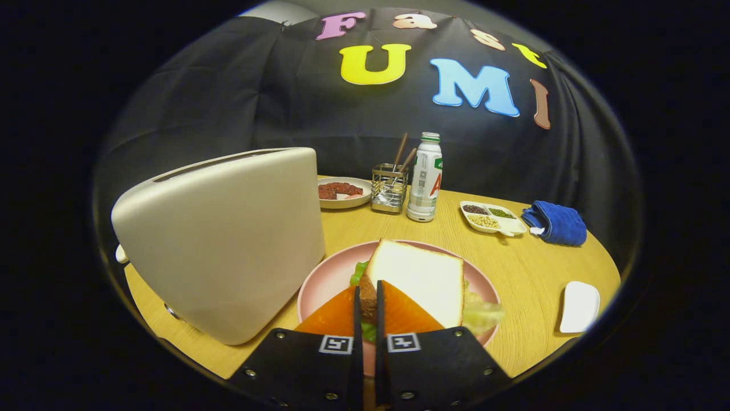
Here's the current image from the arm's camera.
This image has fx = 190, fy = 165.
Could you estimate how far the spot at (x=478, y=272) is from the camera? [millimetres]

189 mm

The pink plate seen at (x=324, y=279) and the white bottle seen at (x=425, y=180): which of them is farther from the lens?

The white bottle

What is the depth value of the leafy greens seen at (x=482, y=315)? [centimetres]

12.8 cm

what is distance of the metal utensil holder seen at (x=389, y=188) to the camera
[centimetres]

40.5 cm

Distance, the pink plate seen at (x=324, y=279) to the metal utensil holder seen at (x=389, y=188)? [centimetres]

27.2 cm

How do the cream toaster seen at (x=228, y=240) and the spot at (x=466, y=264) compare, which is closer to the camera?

The cream toaster seen at (x=228, y=240)

